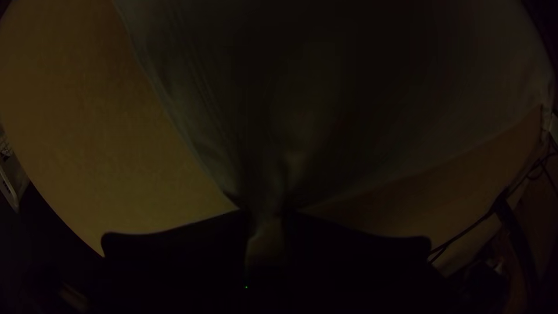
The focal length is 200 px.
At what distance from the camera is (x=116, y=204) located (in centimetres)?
11.8

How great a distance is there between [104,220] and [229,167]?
149mm

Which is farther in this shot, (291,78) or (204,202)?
(204,202)

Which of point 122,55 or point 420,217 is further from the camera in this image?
point 420,217

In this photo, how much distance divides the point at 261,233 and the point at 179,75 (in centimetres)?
9.4

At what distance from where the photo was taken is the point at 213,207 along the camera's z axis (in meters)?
0.11

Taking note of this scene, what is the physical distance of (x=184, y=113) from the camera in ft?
0.23

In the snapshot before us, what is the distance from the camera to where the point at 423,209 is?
0.12 meters

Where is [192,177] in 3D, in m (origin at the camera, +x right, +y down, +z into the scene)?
(-0.039, 0.009, 0.099)

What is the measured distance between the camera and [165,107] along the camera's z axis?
7.5cm

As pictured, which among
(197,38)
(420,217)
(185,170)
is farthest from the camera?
(420,217)

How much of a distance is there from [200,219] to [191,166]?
4.3cm

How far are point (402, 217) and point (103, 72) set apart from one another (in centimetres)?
20.7

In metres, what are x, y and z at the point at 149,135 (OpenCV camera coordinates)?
(-0.057, -0.012, 0.085)

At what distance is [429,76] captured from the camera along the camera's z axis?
64mm

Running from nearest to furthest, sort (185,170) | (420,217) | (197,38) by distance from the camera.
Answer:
(197,38) < (185,170) < (420,217)

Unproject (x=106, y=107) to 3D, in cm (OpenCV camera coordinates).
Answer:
(-8.1, -2.6, 7.5)

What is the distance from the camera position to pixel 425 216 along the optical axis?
0.405 feet

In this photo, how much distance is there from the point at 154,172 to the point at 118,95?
0.153 feet

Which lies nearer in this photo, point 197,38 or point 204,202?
point 197,38

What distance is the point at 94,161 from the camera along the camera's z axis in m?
0.10

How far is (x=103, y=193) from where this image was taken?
4.40 inches

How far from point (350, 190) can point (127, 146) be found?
0.12 metres
